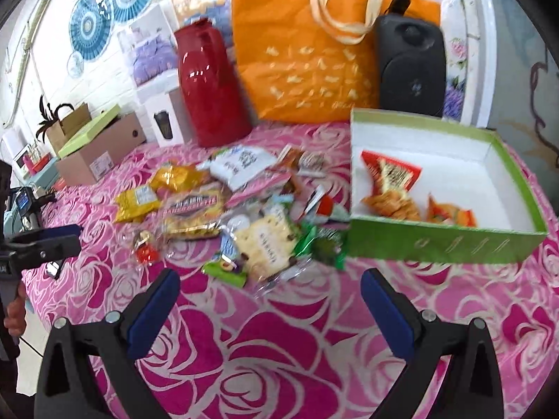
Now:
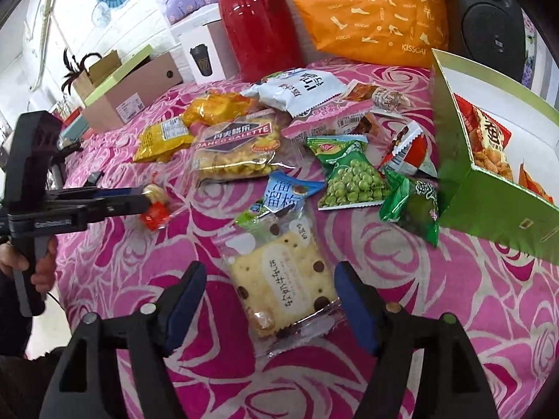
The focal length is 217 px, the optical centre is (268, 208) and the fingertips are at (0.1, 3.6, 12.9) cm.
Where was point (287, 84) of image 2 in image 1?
[230, 162]
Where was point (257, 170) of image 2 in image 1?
[209, 231]
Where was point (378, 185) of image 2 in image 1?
[297, 234]
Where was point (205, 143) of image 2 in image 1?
[170, 210]
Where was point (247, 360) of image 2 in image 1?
[218, 356]
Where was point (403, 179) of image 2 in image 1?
[312, 227]
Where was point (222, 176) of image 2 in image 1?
[184, 237]
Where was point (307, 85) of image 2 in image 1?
[244, 162]
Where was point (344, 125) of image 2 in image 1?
[270, 192]
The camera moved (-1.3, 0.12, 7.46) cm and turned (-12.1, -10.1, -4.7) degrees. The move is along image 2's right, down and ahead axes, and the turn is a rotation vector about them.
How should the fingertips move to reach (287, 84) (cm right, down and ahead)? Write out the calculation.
Match in image 1: (230, 162)
Lens distortion: too large to triangulate
Depth ≈ 17.9 cm
Right of the camera ≈ 1.8 cm
Down from the camera ≈ -11.6 cm
Offset = (right, down, depth) − fingertips = (1.8, -11.6, 17.9) − (0.1, 3.6, 12.9) = (1.7, -15.2, 5.0) cm
Between the fingers? no
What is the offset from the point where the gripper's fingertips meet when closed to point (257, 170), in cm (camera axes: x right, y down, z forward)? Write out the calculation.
Match in image 1: (209, 231)
Lens distortion: small
With the camera's turn undone = (209, 231) rotated by (12.1, 10.1, 4.7) degrees = (249, 182)
Shift in y = 182 − 170 = 12 px
Pixels from centre = 182 − 208 = -26 px
Depth = (focal length × move down − pixels from centre × move ahead) ÷ shift = (217 × 0.12 − (-26) × 7.46) ÷ 12 = (26.04 − (-193.96)) ÷ 12 = 220 ÷ 12 = 18.3 cm
Right of the camera = (x − centre x) × depth ÷ focal length = (257 − 268) × 18.3 ÷ 217 = -0.9 cm
Down from the camera = (y − centre y) × depth ÷ focal length = (170 − 208) × 18.3 ÷ 217 = -3.2 cm
Offset = (right, down, depth) − fingertips = (-0.9, -3.2, 18.3) − (0.1, 3.6, 12.9) = (-1.0, -6.8, 5.4) cm
Between the fingers? no
